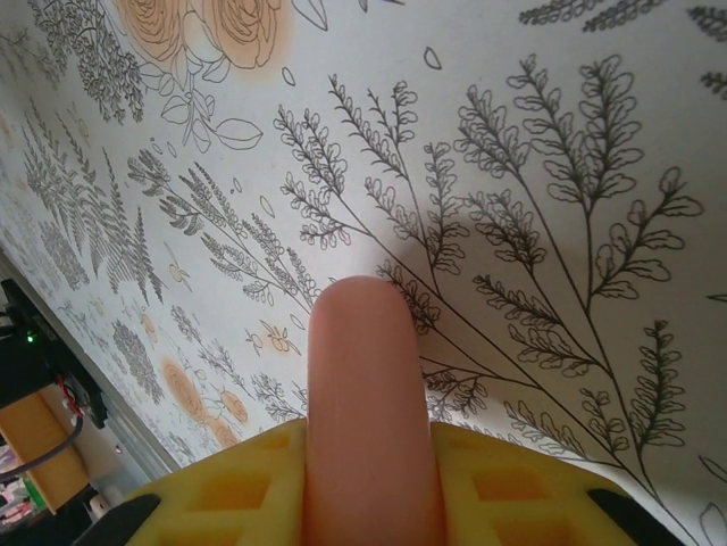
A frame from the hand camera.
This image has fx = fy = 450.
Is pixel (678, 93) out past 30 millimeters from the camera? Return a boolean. True
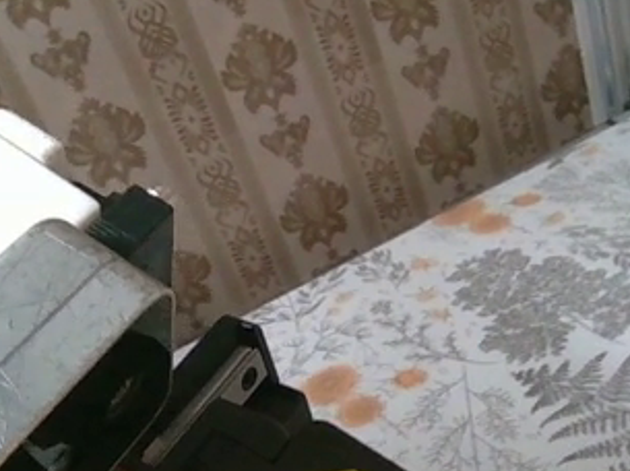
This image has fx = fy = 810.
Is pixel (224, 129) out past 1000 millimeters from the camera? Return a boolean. False
